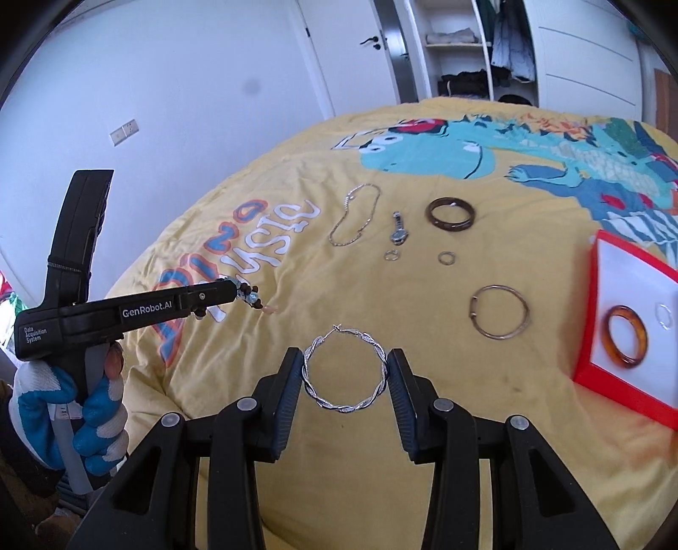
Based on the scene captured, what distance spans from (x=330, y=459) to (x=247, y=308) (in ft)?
0.700

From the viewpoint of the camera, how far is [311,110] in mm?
1966

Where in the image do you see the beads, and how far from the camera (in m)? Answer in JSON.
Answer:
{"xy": [250, 296], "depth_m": 0.220}

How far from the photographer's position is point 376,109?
1045 mm

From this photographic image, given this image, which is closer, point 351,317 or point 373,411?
point 373,411

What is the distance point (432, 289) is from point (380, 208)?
0.623 ft

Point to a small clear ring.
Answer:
(663, 315)

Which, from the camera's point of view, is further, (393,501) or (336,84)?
(336,84)

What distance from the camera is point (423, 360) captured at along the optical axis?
0.224 meters

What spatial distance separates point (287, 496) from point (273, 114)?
7.224 feet

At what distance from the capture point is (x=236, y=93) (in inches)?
52.33

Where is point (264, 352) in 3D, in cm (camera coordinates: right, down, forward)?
(-8.6, 6.8, 26.8)

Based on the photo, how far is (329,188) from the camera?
50.3 cm

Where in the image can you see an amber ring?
(626,342)

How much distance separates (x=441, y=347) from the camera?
229 mm

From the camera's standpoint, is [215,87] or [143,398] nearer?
[143,398]

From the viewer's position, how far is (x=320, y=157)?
0.655 metres

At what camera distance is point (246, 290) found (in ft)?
0.713

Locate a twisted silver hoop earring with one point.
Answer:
[344,372]

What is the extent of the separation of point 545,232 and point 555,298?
0.379ft

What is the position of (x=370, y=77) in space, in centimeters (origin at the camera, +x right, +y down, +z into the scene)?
(18.9, -156.1, 145.3)
